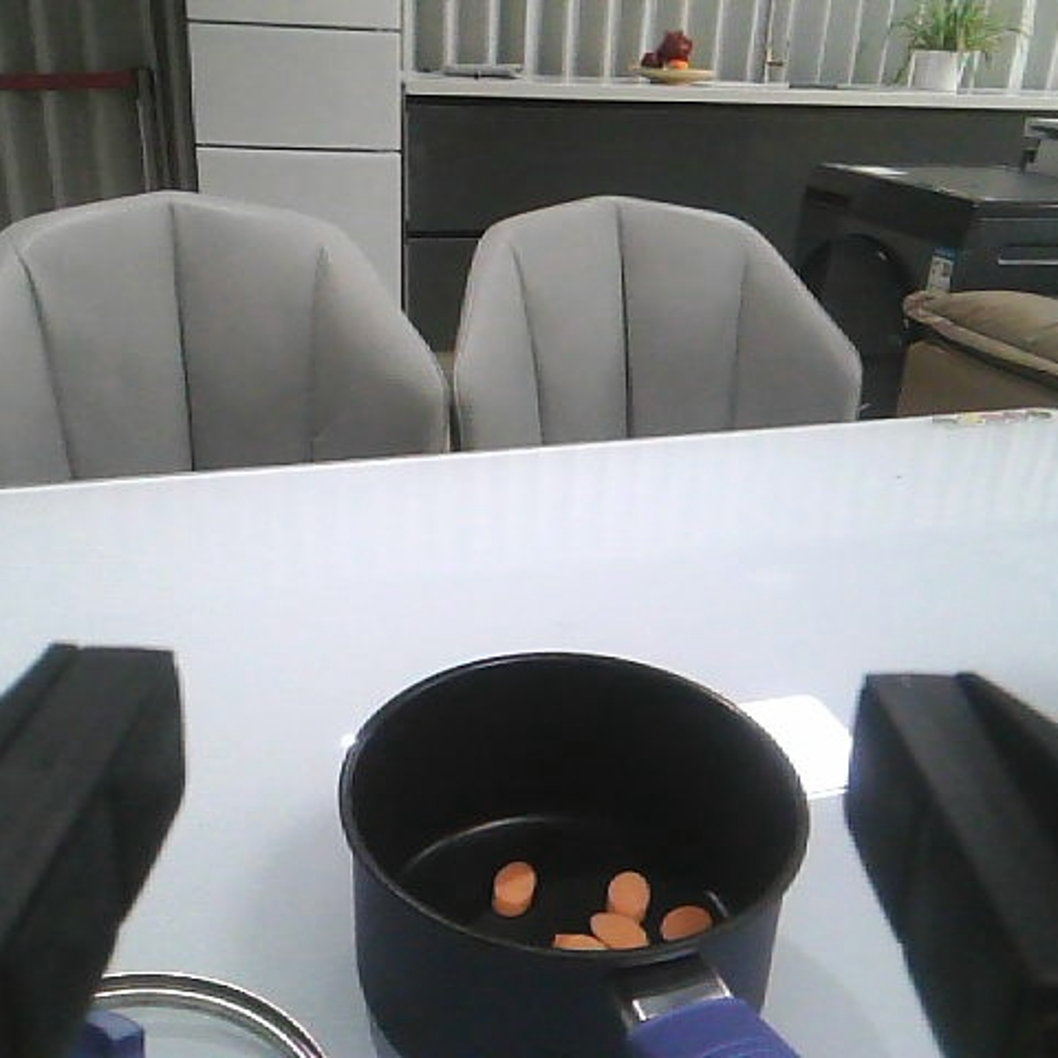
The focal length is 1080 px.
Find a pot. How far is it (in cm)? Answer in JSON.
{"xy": [583, 765], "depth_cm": 48.5}
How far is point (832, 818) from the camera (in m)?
0.514
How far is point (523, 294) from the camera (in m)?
1.214
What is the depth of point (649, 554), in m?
0.775
